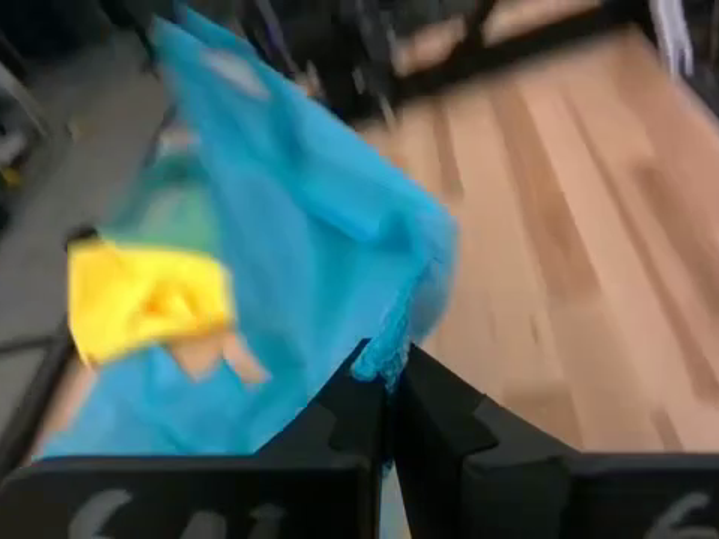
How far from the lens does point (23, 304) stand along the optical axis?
230.2cm

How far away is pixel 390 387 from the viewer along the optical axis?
0.287 ft

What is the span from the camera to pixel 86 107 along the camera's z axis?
4061mm

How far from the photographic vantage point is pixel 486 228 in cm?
47.7

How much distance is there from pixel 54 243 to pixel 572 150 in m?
2.869

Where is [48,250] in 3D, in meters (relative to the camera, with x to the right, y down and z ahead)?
(-1.720, -0.104, 2.581)

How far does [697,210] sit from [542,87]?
0.259 metres

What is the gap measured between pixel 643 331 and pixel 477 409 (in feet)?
1.132

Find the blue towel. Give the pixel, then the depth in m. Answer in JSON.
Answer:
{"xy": [379, 360], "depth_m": 0.091}

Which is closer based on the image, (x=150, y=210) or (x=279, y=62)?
(x=279, y=62)

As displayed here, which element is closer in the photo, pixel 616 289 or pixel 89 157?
pixel 616 289

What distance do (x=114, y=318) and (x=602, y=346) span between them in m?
0.506

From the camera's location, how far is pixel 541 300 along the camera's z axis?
405 mm

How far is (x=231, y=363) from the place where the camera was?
47.7 cm

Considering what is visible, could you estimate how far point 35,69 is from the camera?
4394 mm

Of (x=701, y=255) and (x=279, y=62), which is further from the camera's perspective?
(x=279, y=62)

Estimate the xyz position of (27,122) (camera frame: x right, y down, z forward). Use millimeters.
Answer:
(-2770, -1232, 3888)

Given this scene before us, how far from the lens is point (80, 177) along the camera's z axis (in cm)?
310.2
